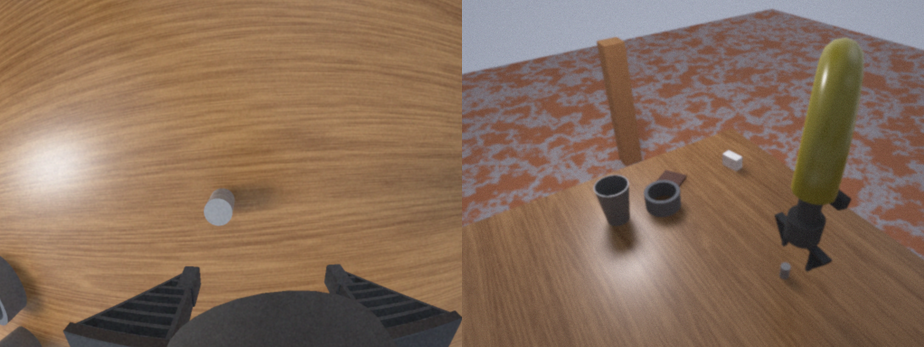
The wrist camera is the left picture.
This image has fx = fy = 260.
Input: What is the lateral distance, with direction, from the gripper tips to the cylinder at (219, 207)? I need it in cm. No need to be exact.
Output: Left: 3 centimetres.
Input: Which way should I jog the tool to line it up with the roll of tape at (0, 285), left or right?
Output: Left.
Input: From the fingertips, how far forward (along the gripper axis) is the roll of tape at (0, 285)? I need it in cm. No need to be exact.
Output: 7 centimetres.
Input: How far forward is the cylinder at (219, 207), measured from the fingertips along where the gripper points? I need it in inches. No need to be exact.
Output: 3 inches.
